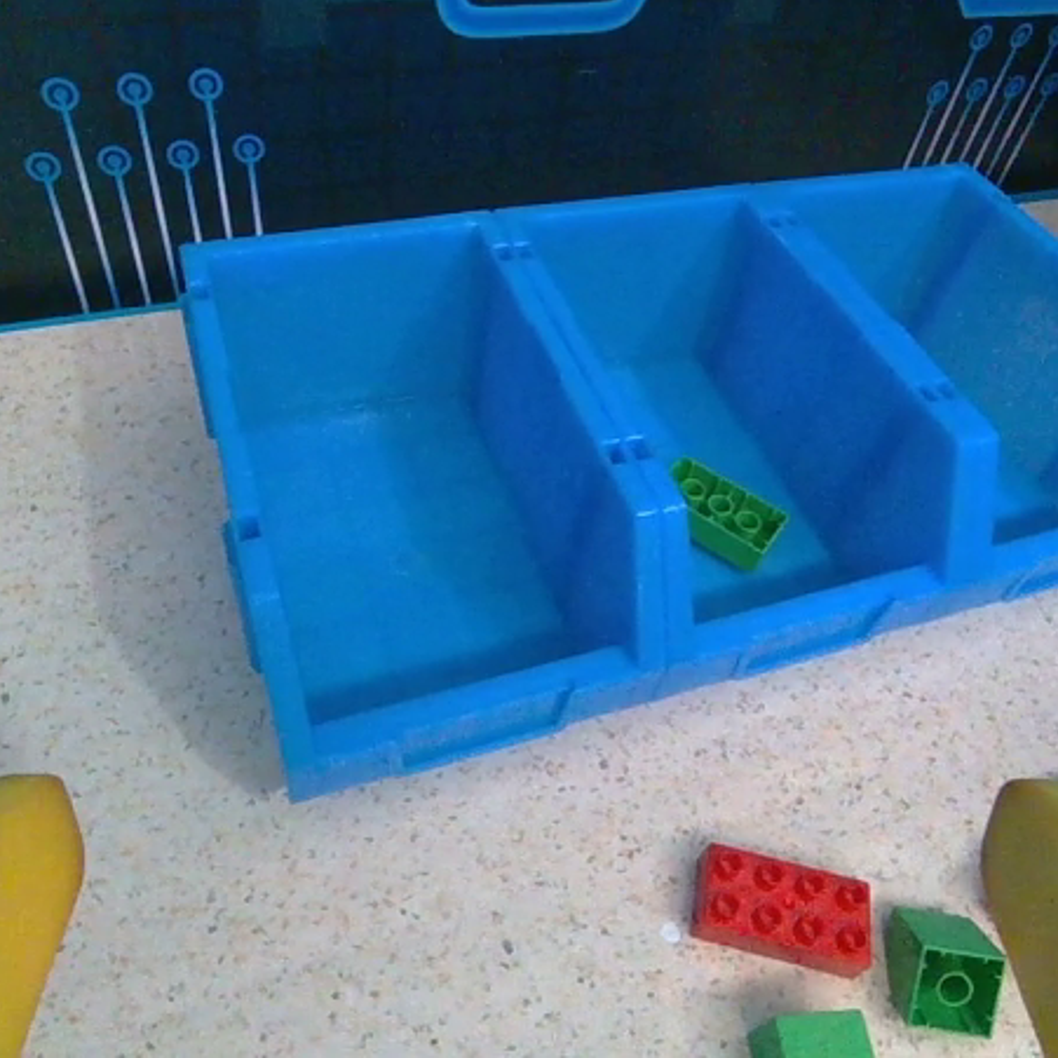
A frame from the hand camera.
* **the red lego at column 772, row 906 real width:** 0.034 meters
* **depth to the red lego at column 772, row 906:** 0.344 meters
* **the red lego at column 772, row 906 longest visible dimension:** 0.066 meters
